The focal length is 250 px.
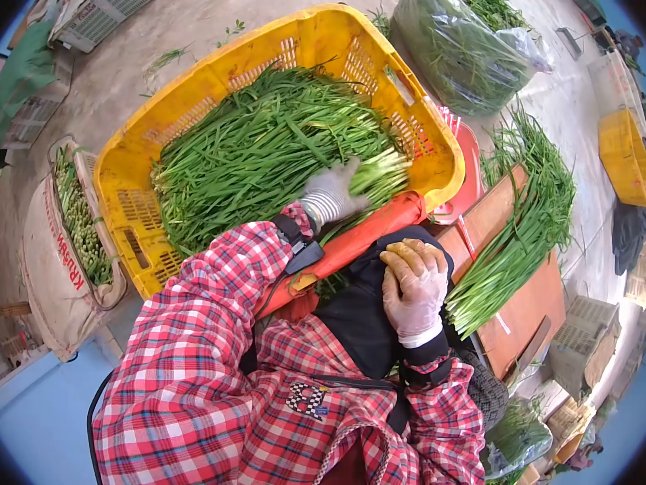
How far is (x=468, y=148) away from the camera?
59.5 centimetres

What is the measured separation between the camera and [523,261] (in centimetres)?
43.5

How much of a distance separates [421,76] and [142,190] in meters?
0.968

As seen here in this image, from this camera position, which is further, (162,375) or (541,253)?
(541,253)

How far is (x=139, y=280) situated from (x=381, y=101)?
0.662 metres

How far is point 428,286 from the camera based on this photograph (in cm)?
27.2

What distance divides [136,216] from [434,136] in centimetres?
68.1

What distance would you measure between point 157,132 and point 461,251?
0.740m

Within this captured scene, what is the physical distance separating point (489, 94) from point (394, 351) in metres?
0.844

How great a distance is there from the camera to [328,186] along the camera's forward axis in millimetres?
416

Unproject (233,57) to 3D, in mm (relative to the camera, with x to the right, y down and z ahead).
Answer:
(-180, -371, 373)

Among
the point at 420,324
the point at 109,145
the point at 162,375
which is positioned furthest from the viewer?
the point at 109,145

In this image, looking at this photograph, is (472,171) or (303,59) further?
(472,171)

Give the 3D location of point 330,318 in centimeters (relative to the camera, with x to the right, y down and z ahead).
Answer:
(1.2, 11.5, 36.6)

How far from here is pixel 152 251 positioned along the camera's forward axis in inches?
18.98

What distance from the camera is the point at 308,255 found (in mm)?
394

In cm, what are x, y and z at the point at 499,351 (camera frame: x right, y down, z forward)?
(49.8, 30.9, 51.7)

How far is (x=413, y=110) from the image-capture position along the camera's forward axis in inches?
16.64

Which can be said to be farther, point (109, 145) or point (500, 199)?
point (500, 199)

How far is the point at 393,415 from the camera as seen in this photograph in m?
0.273

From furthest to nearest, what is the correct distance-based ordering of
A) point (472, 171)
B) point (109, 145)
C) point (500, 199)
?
1. point (472, 171)
2. point (500, 199)
3. point (109, 145)

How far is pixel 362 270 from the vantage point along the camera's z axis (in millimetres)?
362

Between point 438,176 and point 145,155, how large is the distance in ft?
2.240
